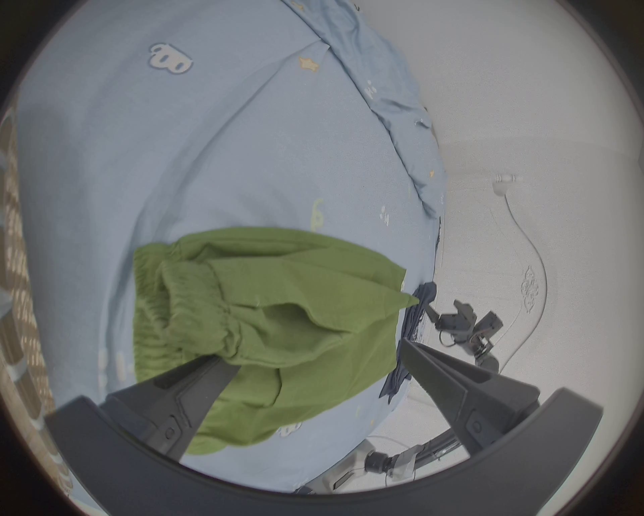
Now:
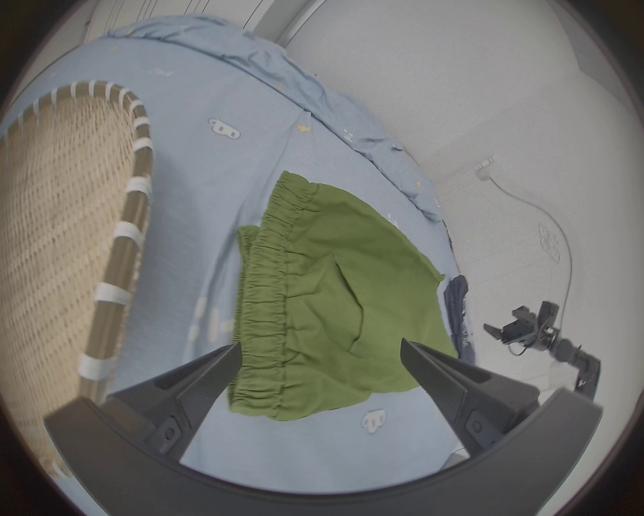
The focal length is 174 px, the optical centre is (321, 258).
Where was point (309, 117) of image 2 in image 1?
[324, 51]
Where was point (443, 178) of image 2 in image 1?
[458, 172]
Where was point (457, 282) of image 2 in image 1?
[427, 289]
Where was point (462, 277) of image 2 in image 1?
[433, 285]
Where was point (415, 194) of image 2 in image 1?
[423, 184]
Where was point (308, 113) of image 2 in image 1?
[325, 45]
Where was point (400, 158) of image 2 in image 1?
[424, 138]
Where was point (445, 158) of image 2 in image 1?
[468, 152]
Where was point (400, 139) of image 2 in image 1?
[430, 112]
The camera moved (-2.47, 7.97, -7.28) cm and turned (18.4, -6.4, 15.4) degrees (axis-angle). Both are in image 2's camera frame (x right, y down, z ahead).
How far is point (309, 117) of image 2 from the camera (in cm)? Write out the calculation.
Same point in image 1: (324, 51)
Lens distortion: too large to triangulate
Depth ≈ 37.0 cm
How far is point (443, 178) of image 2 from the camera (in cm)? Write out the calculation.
Same point in image 1: (458, 172)
Lens distortion: too large to triangulate
Depth ≈ 115.6 cm
